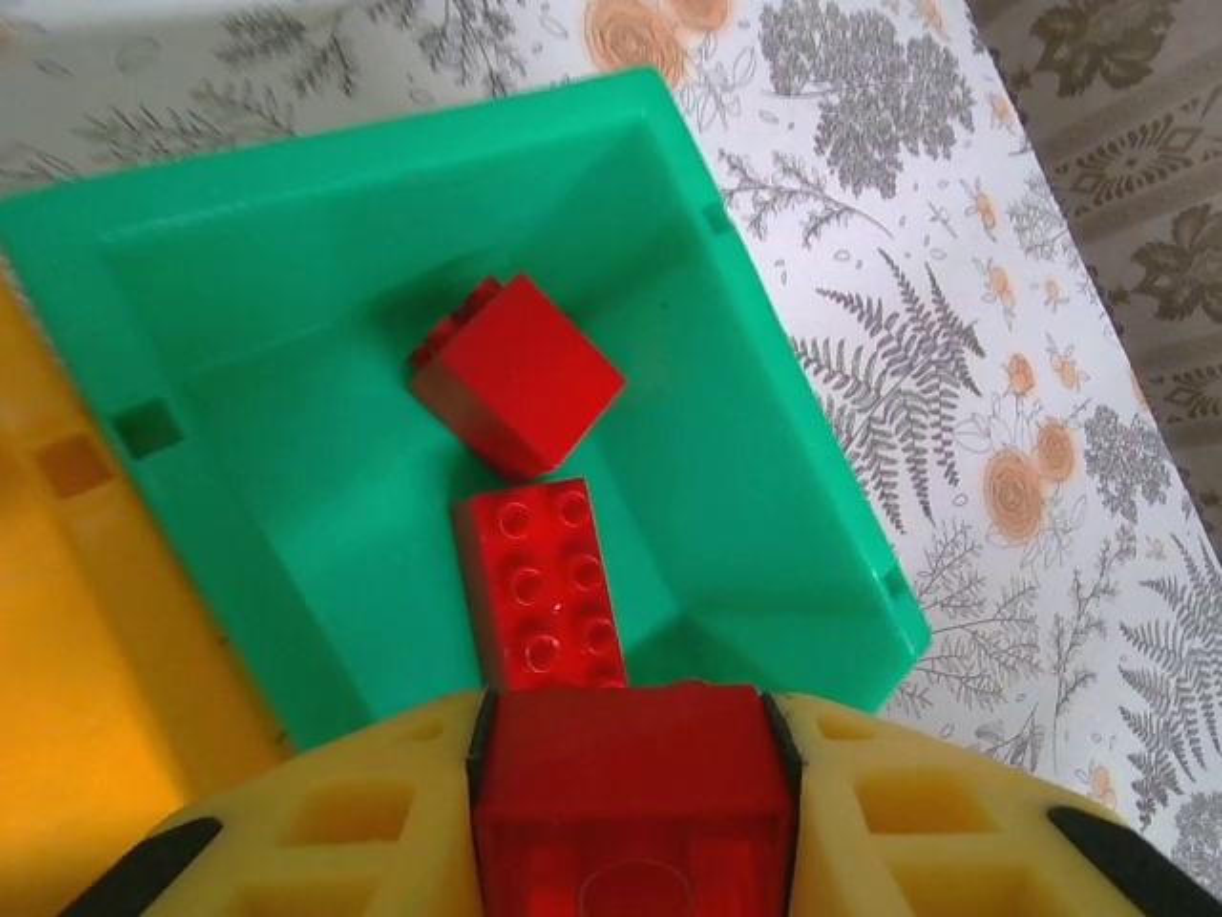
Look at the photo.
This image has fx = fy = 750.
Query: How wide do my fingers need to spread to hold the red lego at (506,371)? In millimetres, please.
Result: 44
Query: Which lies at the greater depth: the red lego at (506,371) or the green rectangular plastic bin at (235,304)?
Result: red lego
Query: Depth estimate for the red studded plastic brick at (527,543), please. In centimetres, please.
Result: 18.3
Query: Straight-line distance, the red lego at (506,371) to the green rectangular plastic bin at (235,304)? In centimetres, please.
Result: 5.9
